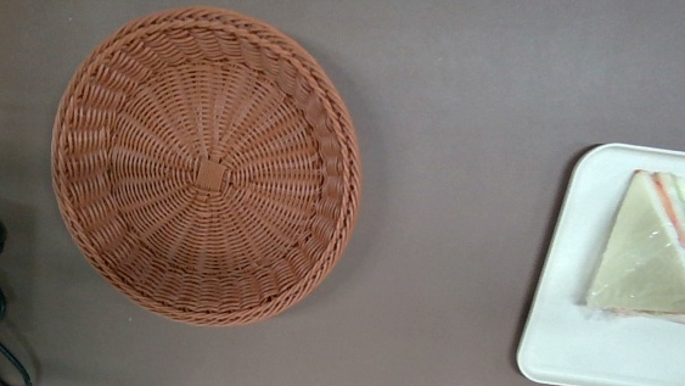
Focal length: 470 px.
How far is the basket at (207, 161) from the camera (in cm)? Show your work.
Actual size ≈ 29.0 cm
Edge pixels: (206, 7), (206, 324)
Apparent size = 324 − 7 = 317 px
Distance from the camera = focal length × actual size / apparent size = 470 × 29.0 / 317 = 43.0 cm
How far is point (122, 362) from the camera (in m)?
0.567
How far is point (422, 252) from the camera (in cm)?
50.1
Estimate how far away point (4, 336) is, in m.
0.566
